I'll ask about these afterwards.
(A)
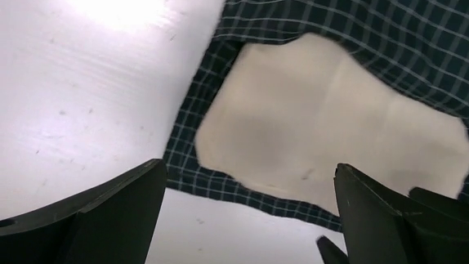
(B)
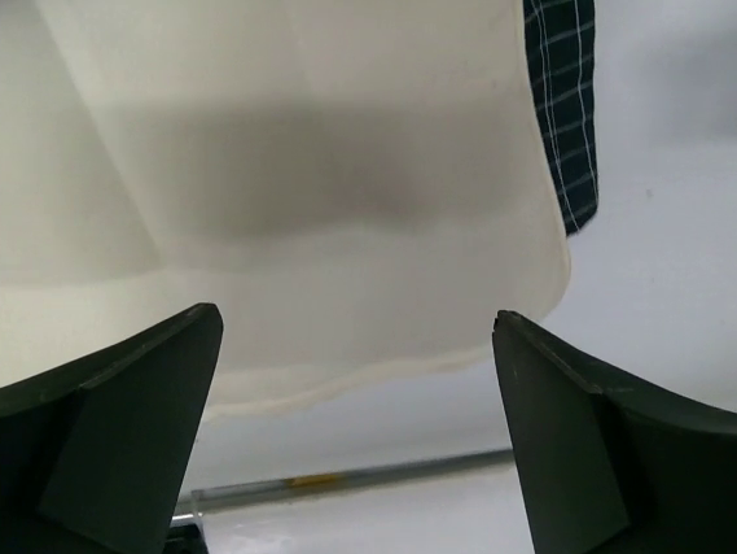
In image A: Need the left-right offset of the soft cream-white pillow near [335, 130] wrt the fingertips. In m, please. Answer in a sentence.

It comes to 0.07 metres right.

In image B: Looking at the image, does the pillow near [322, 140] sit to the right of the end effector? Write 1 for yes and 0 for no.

0

